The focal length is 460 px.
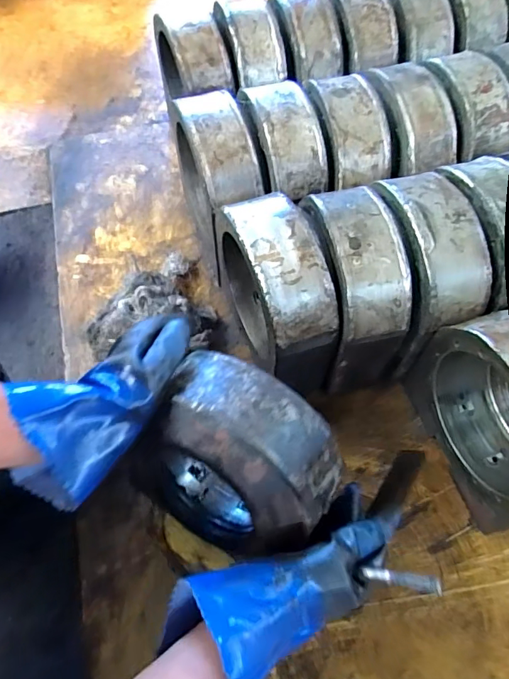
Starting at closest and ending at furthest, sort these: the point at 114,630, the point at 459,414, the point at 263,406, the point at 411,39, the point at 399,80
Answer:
the point at 263,406, the point at 114,630, the point at 459,414, the point at 399,80, the point at 411,39

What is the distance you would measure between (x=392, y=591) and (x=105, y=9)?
1530 millimetres

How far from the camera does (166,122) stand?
101.9cm

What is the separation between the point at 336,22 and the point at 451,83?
9.09 inches

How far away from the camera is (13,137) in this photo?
1.009 meters

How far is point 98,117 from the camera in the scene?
1032mm

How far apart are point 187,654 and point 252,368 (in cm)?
24.5

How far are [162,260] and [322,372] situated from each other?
1.220ft

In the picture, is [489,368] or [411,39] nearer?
[489,368]

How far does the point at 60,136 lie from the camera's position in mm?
1007

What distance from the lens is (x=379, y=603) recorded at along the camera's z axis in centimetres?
56.6

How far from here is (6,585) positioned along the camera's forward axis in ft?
1.955

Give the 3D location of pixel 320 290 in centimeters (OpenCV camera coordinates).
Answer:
(7.4, -5.6, 51.9)

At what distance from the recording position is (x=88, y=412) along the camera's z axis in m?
0.386

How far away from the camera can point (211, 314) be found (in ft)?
2.451

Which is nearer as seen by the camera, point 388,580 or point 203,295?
point 388,580

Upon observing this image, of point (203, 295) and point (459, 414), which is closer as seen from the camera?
point (459, 414)

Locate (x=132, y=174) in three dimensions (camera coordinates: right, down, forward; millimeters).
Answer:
(-249, -337, 935)

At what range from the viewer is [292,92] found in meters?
0.659

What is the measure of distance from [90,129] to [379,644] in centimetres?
107.6

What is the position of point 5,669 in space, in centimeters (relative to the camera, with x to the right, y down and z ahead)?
(-28.9, 38.4, 53.2)

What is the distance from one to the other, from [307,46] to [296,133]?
246 mm

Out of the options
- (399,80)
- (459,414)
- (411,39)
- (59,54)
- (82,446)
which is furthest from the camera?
(59,54)
